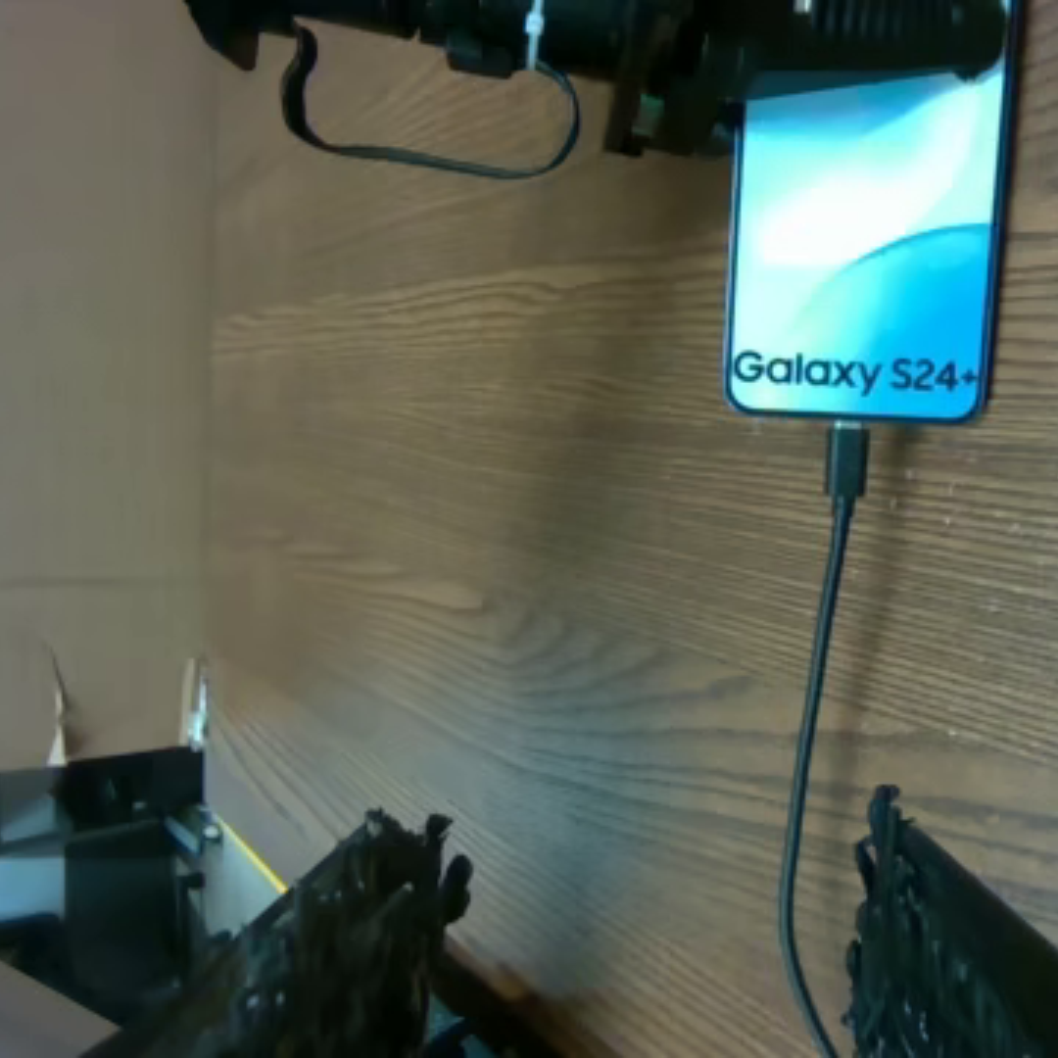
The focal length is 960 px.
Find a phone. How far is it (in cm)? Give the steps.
Position in the image: (868, 160)
Edges: (737, 204), (995, 220)
Size in pixels = sqrt((995 - 737)**2 + (220 - 204)**2) = 258 px
True size ~ 7.6 cm
Depth = focal length * true size / size in pixels = 960 * 7.6 / 258 = 28.3 cm
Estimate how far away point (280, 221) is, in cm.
70.1
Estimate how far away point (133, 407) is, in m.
0.80
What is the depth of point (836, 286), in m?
0.29
